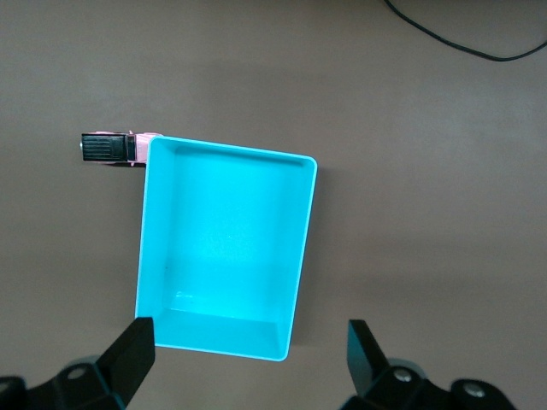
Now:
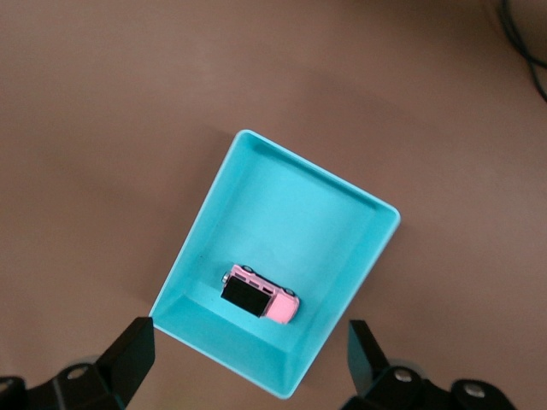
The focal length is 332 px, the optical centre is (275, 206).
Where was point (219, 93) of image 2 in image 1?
[124, 114]
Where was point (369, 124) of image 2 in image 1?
[268, 93]
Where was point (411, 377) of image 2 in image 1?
on the gripper
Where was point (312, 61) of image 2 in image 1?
[196, 55]
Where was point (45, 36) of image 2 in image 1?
out of view
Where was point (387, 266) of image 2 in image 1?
[333, 213]
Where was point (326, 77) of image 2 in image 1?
[214, 65]
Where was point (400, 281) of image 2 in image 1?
[349, 221]
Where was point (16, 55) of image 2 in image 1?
out of view
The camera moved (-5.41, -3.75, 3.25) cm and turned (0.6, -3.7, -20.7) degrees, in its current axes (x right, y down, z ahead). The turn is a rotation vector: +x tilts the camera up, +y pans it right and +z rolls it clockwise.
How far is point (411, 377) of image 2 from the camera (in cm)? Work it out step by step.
Same point in image 1: it moves with the camera, so can't triangulate
Depth by eye ~ 10.2 cm
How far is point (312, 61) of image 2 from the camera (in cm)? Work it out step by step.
Same point in image 1: (196, 55)
Lens distortion: small
Without the rotation = (196, 55) rotated by (-0.6, 3.7, 20.7) degrees = (275, 46)
Disparity in x = 275 - 312 = -37 px
Pixels from centre = 275 - 275 = 0 px
Depth = (focal length * move right - pixels from centre * move ahead) / disparity = (332 * (-5.41) - 0 * 3.25) / (-37) = (-1796.12 - 0) / (-37) = -1796.12 / (-37) = 48.5 cm
